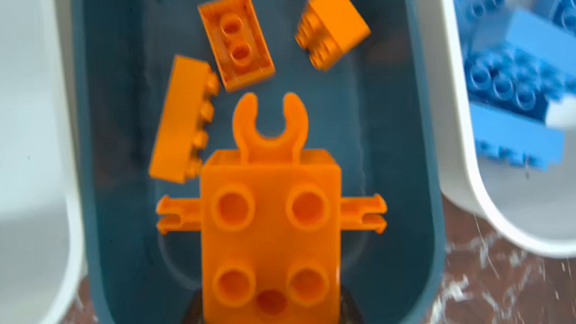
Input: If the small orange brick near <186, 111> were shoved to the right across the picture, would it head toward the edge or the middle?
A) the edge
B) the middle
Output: B
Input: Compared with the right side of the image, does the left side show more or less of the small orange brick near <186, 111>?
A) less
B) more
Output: B
